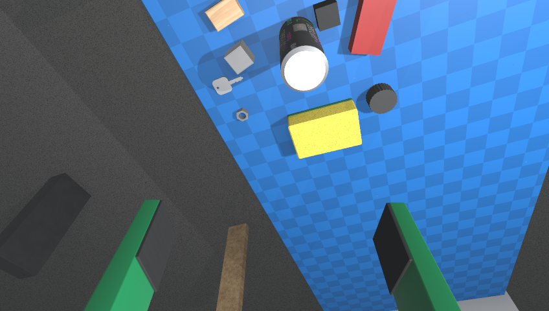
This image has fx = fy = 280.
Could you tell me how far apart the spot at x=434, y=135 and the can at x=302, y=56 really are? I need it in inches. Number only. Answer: 14.2
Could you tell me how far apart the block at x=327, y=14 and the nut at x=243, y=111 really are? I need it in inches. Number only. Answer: 7.8
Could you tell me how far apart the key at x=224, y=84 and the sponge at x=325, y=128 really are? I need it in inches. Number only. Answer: 7.1
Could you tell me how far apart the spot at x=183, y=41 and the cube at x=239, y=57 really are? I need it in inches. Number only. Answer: 3.6
